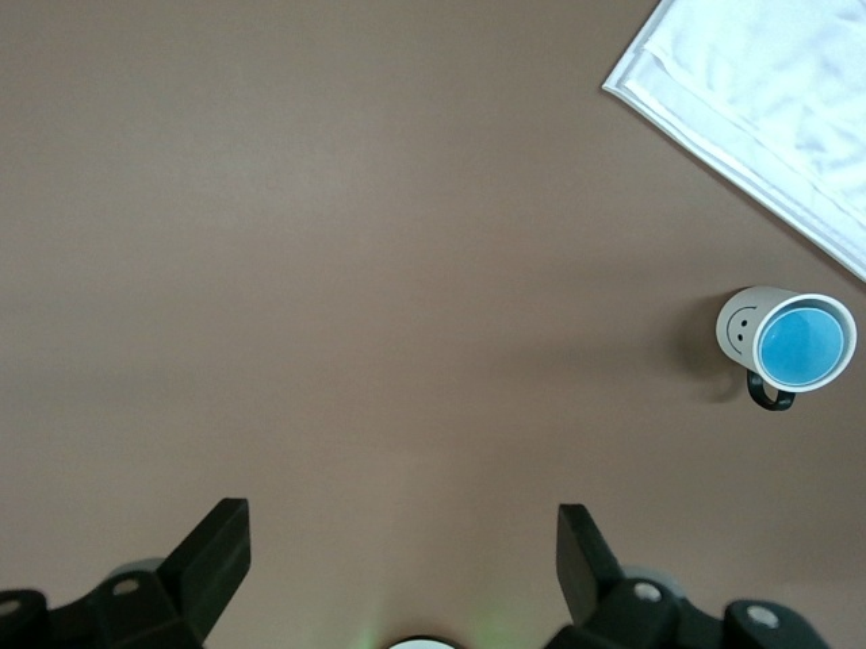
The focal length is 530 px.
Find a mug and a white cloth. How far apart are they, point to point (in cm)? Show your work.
Mug: at (792, 338), depth ≈ 48.1 cm
White cloth: at (753, 81), depth ≈ 52.4 cm
Gap in the image plane ≈ 25.9 cm
Depth gap = 52.4 − 48.1 = 4.3 cm
Straight-line distance = √(gap in the image plane² + depth gap²) = √(25.9² + 4.3²) = 26.3 cm
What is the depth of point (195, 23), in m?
0.52
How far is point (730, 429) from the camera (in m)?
0.60
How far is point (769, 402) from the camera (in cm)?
54.1
